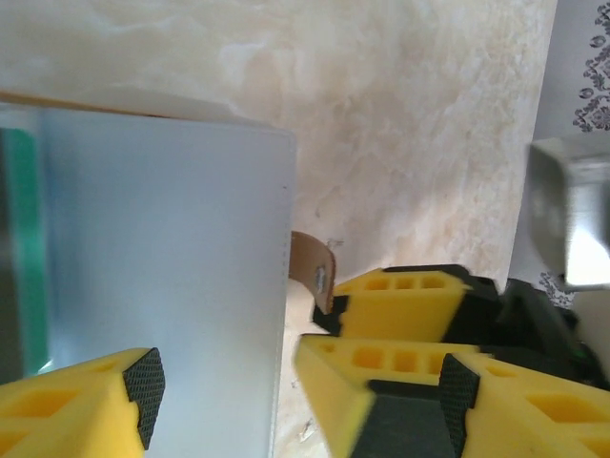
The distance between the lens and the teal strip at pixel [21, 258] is 0.091m.
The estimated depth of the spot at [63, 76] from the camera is 0.095m.
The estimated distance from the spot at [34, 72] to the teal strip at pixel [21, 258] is 0.045m.
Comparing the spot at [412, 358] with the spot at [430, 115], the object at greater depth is the spot at [430, 115].
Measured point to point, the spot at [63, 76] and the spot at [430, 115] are 0.222m apart.
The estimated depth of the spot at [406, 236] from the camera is 0.265m.
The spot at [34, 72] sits 0.090m from the camera.
